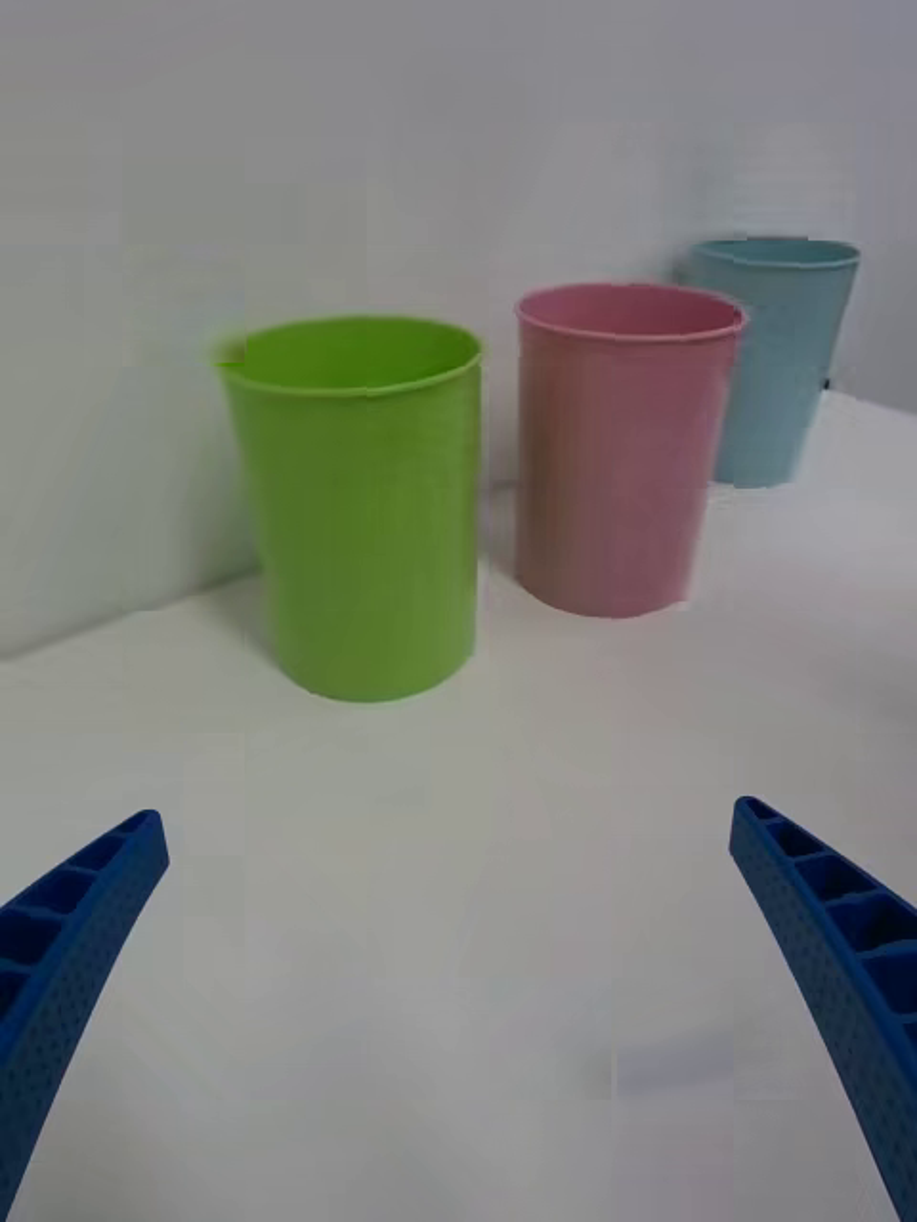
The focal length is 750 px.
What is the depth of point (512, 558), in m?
0.68
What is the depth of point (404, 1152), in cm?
29.1
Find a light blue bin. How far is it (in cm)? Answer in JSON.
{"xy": [797, 302], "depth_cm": 68.9}
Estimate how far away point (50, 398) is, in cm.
50.9
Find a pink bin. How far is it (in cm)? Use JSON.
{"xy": [619, 417], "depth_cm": 50.5}
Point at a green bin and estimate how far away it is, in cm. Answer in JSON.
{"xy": [362, 472], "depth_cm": 41.9}
